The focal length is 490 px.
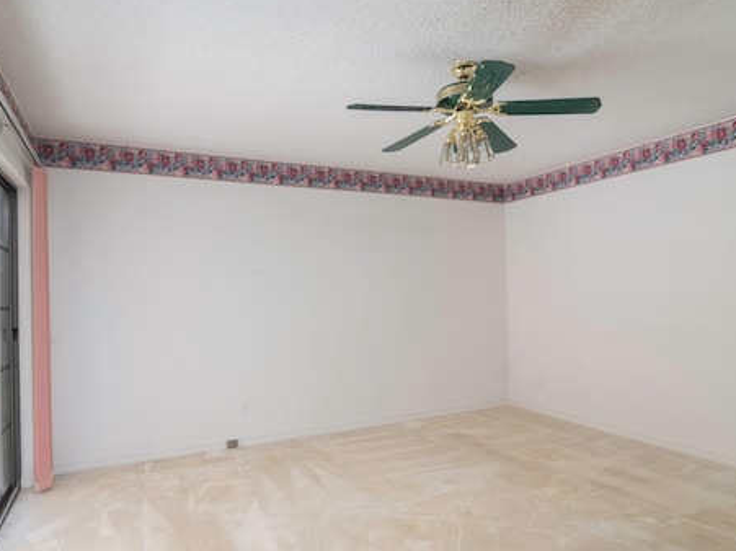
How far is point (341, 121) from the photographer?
341 centimetres

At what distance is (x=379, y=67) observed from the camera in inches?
103

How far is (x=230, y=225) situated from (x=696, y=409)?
4.05m

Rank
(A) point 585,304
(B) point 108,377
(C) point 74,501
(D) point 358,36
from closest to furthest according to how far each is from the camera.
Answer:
(D) point 358,36, (C) point 74,501, (B) point 108,377, (A) point 585,304

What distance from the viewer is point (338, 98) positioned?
9.85ft

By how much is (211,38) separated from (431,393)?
397 cm

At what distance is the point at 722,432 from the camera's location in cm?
376

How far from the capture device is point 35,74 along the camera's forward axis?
8.30 ft

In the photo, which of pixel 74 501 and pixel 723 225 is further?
pixel 723 225

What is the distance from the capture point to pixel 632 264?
14.4ft

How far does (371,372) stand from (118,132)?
3037 millimetres

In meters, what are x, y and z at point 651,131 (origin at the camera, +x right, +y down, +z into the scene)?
(2.17, -1.11, 3.91)

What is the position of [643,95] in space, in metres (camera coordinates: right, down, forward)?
(1.71, -1.12, 3.17)

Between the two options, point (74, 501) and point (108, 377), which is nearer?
point (74, 501)

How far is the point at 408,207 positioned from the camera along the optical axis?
5.14 m

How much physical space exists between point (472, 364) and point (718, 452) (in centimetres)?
224

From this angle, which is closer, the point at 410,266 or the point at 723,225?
the point at 723,225

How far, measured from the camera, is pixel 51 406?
133 inches

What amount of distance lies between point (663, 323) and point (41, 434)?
478 cm

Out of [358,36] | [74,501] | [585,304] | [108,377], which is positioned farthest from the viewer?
[585,304]

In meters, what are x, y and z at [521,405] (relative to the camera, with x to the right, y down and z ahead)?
(1.69, 1.45, 5.49)

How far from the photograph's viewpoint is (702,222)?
12.8ft

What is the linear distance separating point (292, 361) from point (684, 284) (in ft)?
10.9
